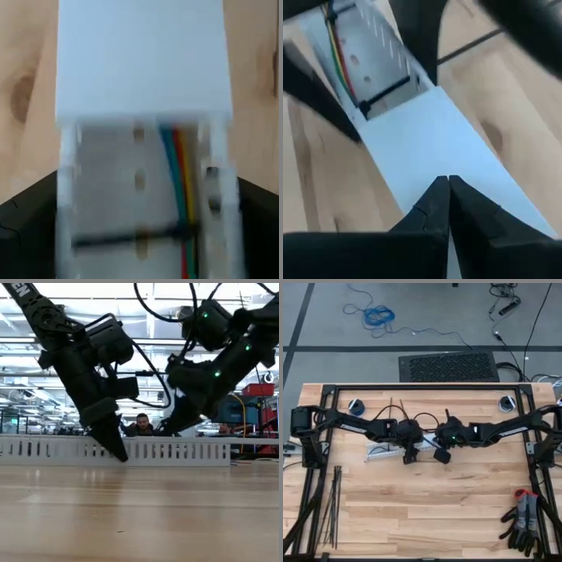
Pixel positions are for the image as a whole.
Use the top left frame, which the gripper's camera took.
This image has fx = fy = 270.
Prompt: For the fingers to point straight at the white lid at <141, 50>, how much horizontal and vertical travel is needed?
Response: left by 0.4 cm, then up by 5.2 cm

